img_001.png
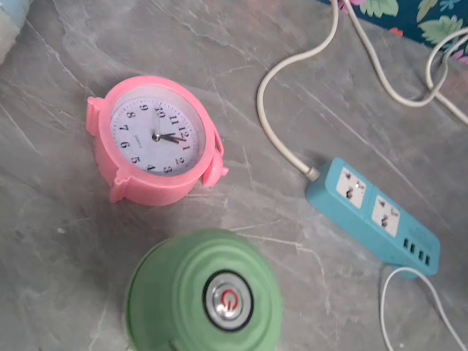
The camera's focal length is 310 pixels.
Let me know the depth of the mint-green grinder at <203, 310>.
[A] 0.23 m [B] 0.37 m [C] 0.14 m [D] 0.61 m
[C]
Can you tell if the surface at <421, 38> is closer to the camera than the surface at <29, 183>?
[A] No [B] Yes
[A]
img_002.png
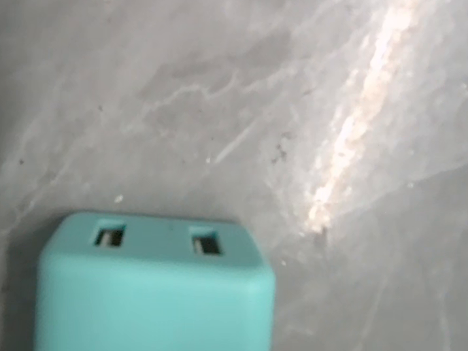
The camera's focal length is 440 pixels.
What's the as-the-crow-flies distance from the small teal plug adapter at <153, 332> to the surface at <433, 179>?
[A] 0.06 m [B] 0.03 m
[A]
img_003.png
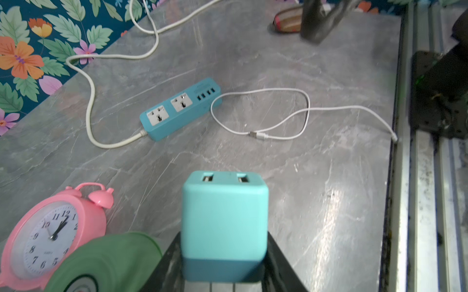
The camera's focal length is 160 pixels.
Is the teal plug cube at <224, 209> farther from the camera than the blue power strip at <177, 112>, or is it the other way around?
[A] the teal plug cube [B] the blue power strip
[B]
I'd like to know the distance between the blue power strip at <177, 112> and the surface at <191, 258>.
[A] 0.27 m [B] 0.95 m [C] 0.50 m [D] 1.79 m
[A]
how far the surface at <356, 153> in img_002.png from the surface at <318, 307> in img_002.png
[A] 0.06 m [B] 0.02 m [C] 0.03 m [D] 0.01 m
[C]
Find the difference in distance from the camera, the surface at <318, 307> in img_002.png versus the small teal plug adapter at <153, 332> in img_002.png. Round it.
0.03 m
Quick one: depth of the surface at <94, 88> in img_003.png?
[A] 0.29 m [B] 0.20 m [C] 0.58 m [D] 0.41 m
[D]
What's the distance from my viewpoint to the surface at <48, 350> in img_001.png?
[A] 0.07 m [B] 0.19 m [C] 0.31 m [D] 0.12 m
[B]
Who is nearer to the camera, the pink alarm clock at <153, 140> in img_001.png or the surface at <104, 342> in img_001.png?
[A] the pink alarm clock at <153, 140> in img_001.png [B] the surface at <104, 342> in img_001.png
[B]
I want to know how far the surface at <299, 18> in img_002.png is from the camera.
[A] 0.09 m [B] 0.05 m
[A]
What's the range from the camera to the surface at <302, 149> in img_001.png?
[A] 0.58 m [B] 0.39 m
[B]
